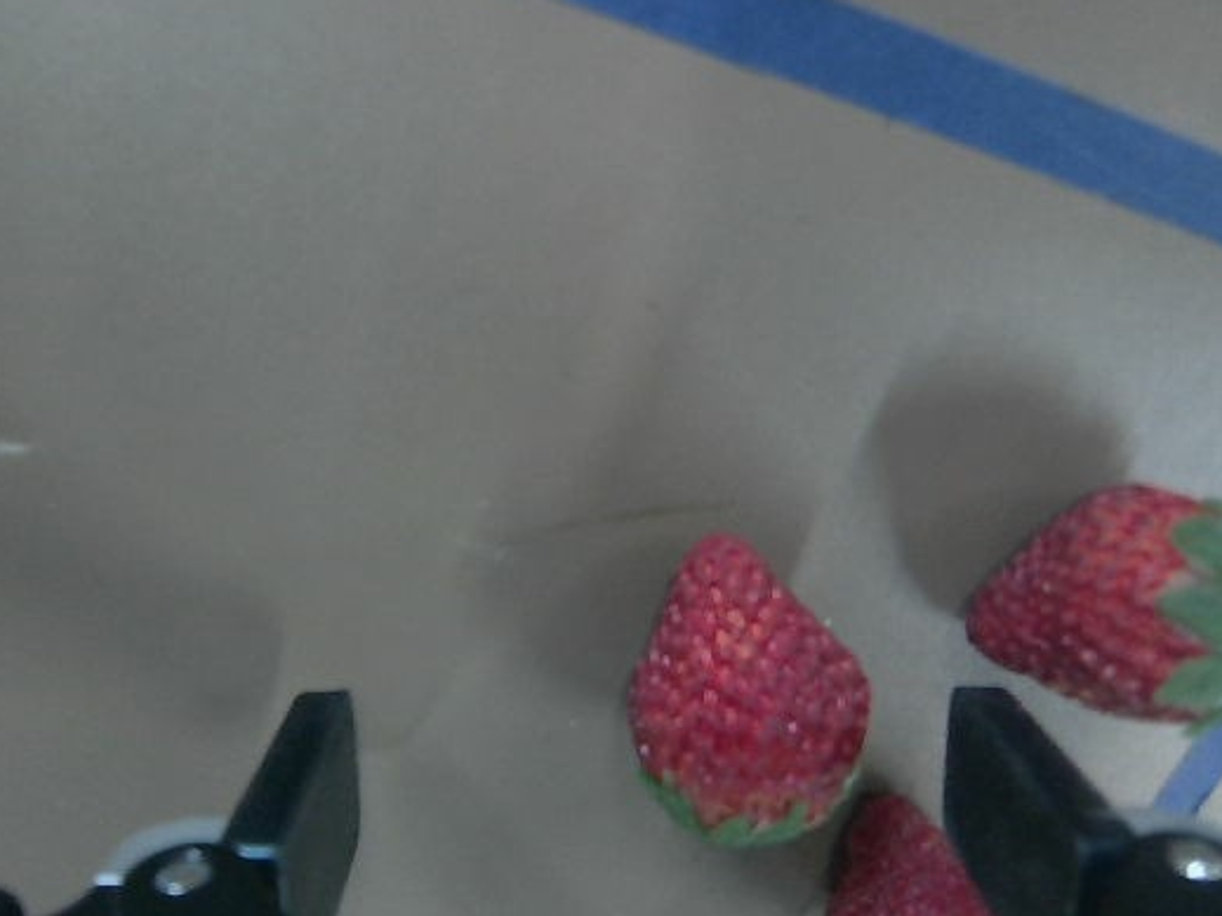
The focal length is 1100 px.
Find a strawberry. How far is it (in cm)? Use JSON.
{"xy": [747, 695], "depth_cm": 13.5}
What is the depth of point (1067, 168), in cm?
13.5
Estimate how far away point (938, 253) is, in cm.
13.8
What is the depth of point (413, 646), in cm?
15.1
